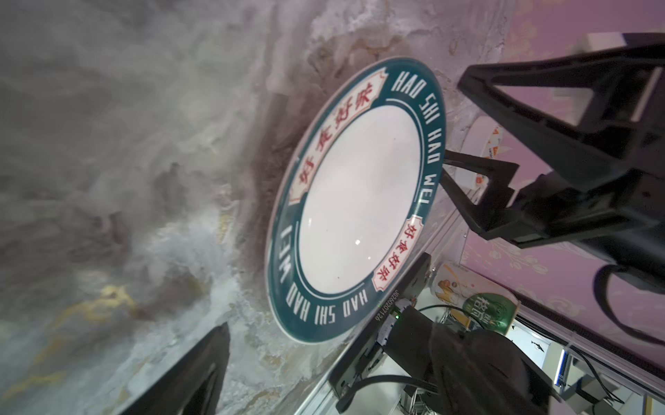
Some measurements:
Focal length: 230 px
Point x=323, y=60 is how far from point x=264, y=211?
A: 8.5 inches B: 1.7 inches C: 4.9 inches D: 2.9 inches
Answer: D
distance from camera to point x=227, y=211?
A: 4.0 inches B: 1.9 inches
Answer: A
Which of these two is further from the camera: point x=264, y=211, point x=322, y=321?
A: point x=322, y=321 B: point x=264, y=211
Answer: A
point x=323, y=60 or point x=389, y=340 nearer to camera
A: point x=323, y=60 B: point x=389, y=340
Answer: A
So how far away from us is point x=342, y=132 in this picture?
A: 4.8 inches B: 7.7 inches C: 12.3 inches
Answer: A
